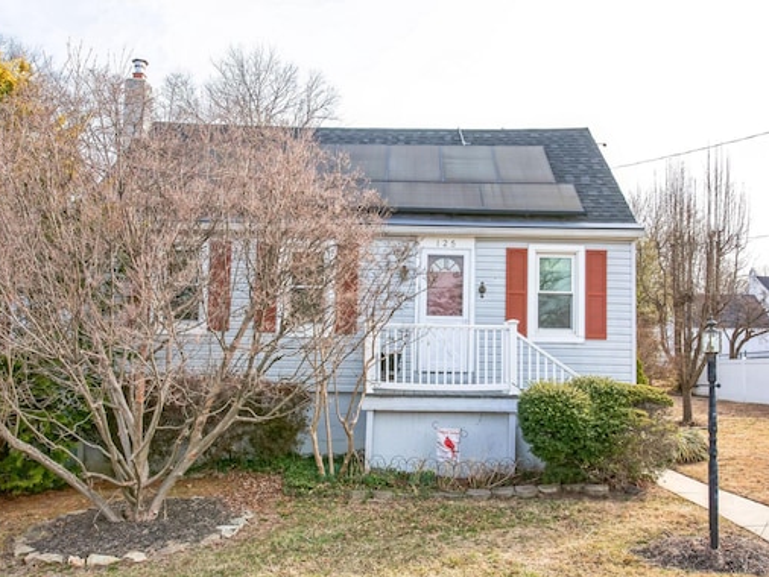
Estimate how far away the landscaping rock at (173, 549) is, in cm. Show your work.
Endpoints: (157, 553), (189, 543)
Physical size: about 30.1 cm
Size in pixels = sqrt((189 - 157)^2 + (553 - 543)^2) = 34 px
Focal length: about 570 px
Depth = focal length * physical size / size in pixels = 570 * 30.1 / 34 = 504.6 cm
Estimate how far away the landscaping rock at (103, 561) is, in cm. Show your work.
Endpoints: (86, 560), (121, 560)
Physical size: about 29.5 cm
Size in pixels = 121 - 86 = 35 px
Depth = focal length * physical size / size in pixels = 570 * 29.5 / 35 = 480.4 cm
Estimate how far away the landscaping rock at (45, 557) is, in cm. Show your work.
Endpoints: (22, 558), (64, 560)
Physical size: about 35.4 cm
Size in pixels = sqrt((64 - 22)^2 + (560 - 558)^2) = 42 px
Depth = focal length * physical size / size in pixels = 570 * 35.4 / 42 = 480.4 cm
